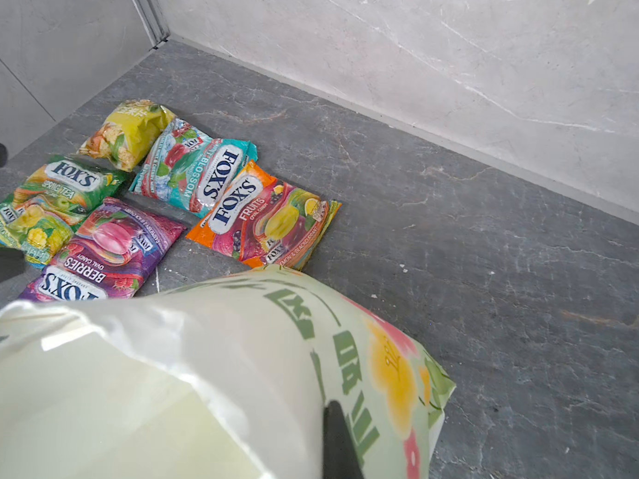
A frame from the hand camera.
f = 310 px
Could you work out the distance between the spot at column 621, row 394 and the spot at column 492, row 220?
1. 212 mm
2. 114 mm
1
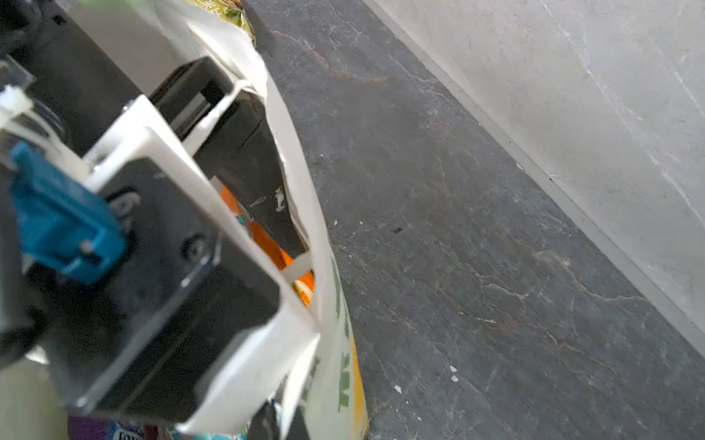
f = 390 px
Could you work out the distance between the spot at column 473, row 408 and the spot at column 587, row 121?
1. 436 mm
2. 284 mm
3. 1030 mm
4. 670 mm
2
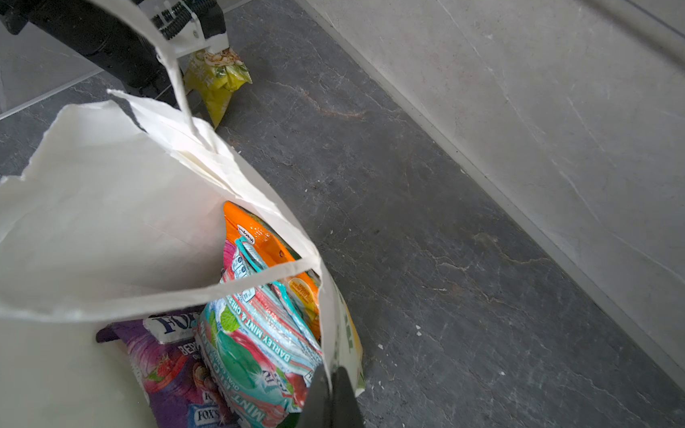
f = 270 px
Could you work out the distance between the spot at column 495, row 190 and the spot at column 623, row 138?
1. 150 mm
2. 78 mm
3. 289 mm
1
